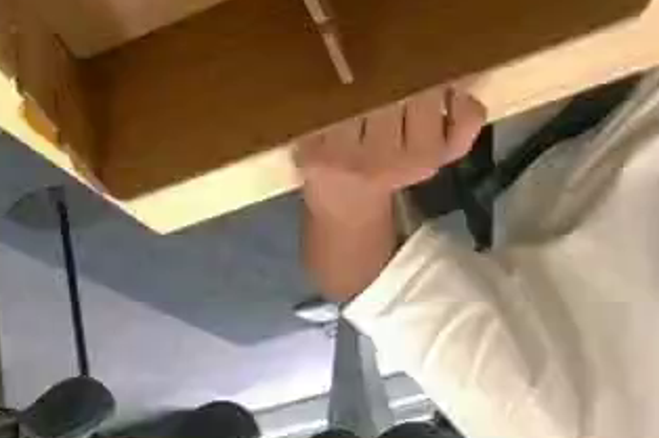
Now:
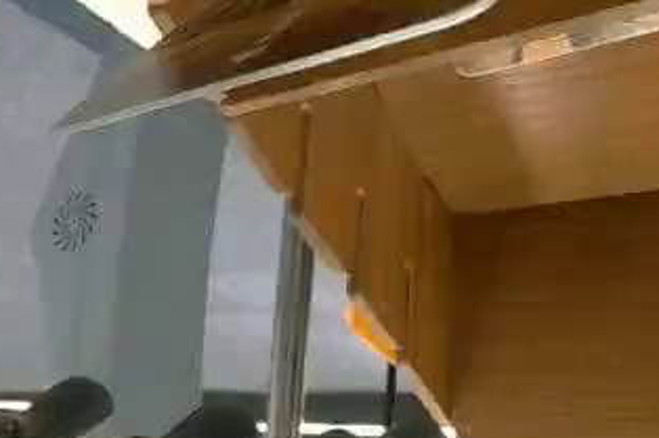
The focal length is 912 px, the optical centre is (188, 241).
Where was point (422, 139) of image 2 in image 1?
[48, 5]
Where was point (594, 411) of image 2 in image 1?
[184, 148]
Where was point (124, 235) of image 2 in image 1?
out of view
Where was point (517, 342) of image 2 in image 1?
[133, 126]
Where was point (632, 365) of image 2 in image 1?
[199, 116]
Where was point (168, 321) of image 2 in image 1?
out of view
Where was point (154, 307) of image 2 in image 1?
out of view
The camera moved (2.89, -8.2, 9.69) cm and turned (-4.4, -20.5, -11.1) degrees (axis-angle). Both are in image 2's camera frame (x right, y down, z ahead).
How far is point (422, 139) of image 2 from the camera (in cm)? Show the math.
In image 1: (48, 5)
Lens distortion: small
With the camera's turn undone = (48, 5) rotated by (4.4, 20.5, 11.1) degrees = (435, -68)
Shift in y = -68 − 139 = -207 px
Pixels from centre = -68 − 241 = -309 px
Depth = (focal length × move down − pixels from centre × move ahead) ÷ shift = (912 × (-8.2) − (-309) × 9.69) ÷ (-207) = (-7478.4 − (-2994.21)) ÷ (-207) = -4484.19 ÷ (-207) = 21.7 cm
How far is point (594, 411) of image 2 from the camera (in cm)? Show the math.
In image 1: (184, 148)
Lens distortion: small
With the camera's turn undone = (184, 148) rotated by (4.4, 20.5, 11.1) degrees = (552, 102)
Shift in y = 102 − 411 = -309 px
Pixels from centre = 102 − 241 = -139 px
Depth = (focal length × move down − pixels from centre × move ahead) ÷ shift = (912 × (-8.2) − (-139) × 9.69) ÷ (-309) = (-7478.4 − (-1346.91)) ÷ (-309) = -6131.49 ÷ (-309) = 19.8 cm
